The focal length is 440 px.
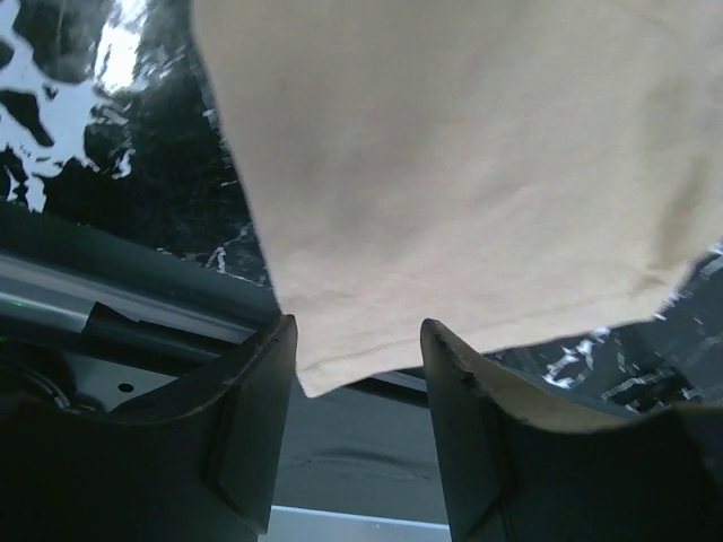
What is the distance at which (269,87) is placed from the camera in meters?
0.131

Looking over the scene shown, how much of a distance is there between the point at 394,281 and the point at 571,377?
0.137 metres

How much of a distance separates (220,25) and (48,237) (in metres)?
0.112

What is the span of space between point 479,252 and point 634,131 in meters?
0.069

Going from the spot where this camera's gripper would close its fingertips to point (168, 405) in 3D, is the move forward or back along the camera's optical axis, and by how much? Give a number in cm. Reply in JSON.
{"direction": "back", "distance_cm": 7.4}

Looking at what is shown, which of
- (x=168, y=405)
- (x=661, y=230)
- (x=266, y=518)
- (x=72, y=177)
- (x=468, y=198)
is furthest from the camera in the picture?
(x=661, y=230)

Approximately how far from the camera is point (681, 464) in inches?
1.34

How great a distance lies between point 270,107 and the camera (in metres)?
0.135

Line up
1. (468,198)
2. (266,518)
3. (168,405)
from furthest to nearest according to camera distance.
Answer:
(468,198), (266,518), (168,405)

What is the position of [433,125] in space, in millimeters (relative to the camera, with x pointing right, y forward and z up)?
(23, 145, 49)

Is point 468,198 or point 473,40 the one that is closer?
point 473,40

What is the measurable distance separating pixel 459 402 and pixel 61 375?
167 mm

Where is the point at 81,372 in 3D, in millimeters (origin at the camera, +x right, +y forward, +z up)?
(-119, 184, -41)

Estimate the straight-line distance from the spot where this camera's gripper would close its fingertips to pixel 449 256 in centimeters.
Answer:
5.5

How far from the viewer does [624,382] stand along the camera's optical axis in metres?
0.263

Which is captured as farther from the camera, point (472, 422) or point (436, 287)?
point (436, 287)

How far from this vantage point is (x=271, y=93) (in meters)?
0.132

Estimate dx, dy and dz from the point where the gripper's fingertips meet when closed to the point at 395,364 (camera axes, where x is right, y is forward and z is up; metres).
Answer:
(0.018, 0.065, -0.024)

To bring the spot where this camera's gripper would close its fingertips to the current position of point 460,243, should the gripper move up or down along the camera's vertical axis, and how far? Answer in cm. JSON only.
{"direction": "up", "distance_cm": 3.2}

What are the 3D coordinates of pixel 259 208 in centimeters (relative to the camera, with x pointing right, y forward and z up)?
(-3.7, 15.5, 2.3)

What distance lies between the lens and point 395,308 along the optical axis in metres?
0.193

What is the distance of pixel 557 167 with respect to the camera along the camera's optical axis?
0.530ft

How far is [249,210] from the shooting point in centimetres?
15.7

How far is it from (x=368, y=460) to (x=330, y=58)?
22.4 centimetres

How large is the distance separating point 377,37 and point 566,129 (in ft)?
0.242

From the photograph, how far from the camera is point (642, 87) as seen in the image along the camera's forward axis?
5.79 inches

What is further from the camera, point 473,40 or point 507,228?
point 507,228
